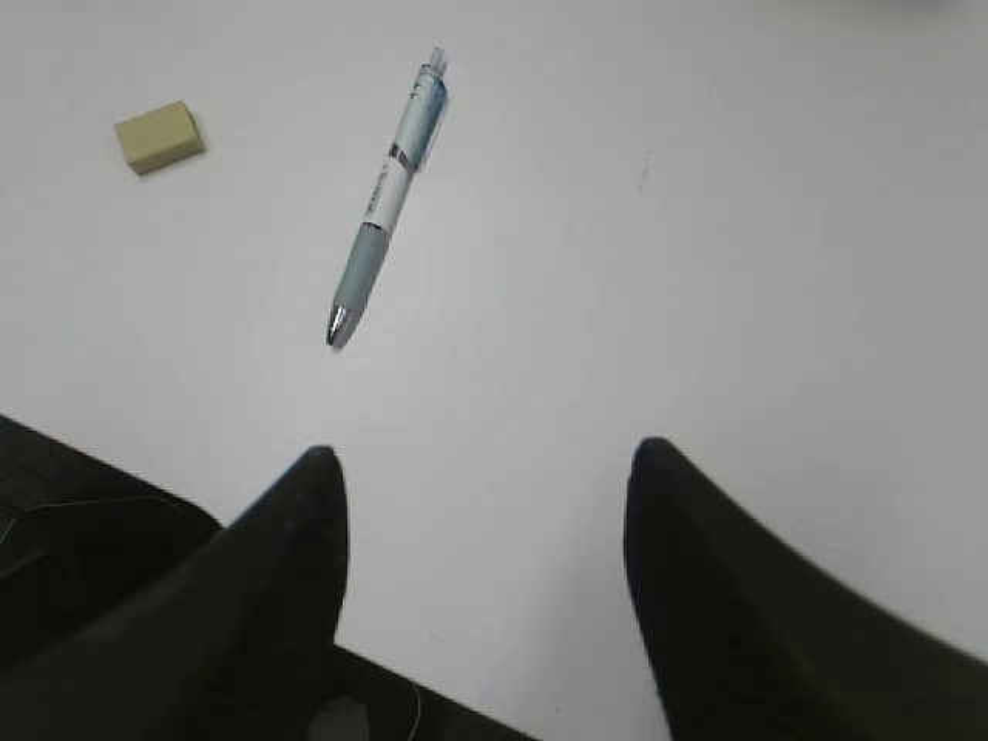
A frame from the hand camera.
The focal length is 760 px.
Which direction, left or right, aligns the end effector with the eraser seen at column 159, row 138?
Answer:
left
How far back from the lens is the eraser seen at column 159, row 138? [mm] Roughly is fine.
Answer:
329 mm
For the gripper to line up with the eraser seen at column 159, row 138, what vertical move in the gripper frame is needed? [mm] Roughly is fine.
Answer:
17 mm up
